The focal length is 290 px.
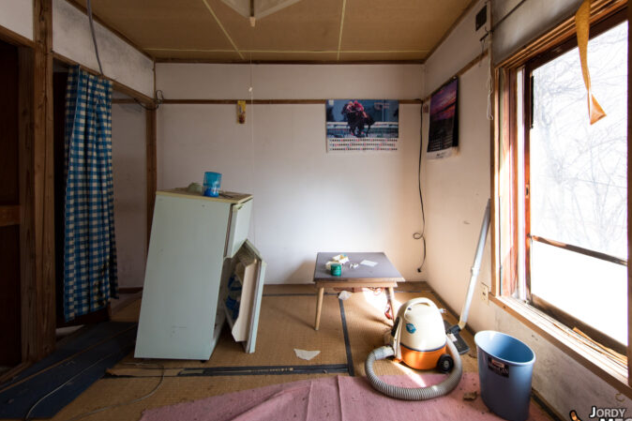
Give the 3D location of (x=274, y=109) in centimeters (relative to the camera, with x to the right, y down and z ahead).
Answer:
(-50, -120, 342)

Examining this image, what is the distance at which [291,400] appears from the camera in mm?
1638

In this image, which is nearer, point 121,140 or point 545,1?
point 545,1

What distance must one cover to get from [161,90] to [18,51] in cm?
151

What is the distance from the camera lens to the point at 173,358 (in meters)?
2.02

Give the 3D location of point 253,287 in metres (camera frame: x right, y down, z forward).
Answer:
(-0.46, 0.56, 2.12)

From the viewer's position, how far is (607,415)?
1.25m

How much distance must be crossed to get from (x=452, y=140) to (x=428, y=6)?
1.11m

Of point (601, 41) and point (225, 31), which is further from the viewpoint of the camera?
point (225, 31)

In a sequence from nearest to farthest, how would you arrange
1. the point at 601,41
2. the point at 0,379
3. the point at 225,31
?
1. the point at 601,41
2. the point at 0,379
3. the point at 225,31

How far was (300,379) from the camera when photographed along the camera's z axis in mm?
1826

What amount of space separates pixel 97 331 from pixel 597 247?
3.49 metres

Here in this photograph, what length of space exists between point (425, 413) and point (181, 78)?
3880 mm

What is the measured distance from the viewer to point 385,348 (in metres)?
1.97

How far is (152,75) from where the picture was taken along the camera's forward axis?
11.0 ft

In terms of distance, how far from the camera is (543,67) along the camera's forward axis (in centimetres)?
175

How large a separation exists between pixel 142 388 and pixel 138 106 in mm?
2949

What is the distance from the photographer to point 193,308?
1966 mm

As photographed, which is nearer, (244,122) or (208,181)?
(208,181)

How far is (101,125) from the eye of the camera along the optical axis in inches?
96.9

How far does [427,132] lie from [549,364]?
244 cm

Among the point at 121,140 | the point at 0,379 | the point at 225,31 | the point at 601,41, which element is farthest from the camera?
the point at 121,140

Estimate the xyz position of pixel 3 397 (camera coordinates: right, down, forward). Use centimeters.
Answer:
(-181, 108, 168)
